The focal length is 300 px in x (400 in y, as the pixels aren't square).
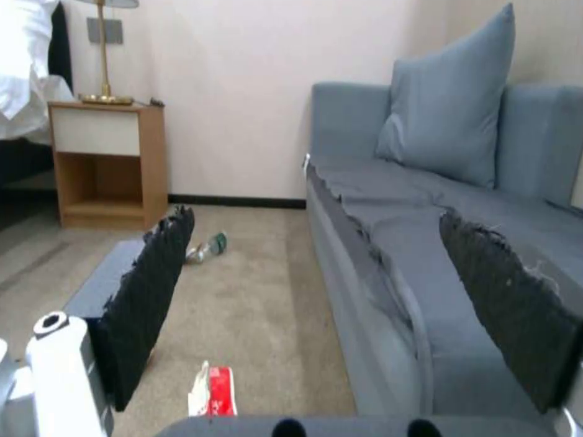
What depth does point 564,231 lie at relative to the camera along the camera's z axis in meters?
0.73

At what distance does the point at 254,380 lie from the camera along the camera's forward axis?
76.1cm

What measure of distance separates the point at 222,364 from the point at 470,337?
2.007 feet

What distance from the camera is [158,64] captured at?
169.9 centimetres

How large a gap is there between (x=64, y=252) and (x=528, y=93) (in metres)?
1.81

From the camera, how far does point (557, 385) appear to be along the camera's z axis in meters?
0.07

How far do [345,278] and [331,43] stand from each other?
1.32 metres

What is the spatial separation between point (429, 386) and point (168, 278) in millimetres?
372

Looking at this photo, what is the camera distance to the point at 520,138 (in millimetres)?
1039

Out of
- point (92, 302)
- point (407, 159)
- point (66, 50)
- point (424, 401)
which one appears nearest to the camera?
point (92, 302)

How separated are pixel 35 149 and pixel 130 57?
1.968 feet

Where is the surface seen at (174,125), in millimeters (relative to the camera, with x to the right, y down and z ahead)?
(-684, -406, 1768)

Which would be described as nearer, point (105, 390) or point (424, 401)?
point (105, 390)

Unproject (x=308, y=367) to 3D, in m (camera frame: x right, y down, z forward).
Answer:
(0.048, 0.302, 0.815)

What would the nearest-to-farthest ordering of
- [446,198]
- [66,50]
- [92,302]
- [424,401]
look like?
[92,302]
[424,401]
[446,198]
[66,50]

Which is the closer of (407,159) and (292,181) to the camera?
(407,159)

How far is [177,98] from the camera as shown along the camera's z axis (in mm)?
1740

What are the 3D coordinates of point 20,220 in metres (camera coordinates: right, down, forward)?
(-1.339, 0.006, 1.495)

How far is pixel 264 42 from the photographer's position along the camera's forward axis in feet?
5.61

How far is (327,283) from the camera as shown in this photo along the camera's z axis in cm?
103.4

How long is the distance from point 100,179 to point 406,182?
5.234 feet

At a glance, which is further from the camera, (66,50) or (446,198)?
(66,50)

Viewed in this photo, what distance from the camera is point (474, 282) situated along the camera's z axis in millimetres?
104
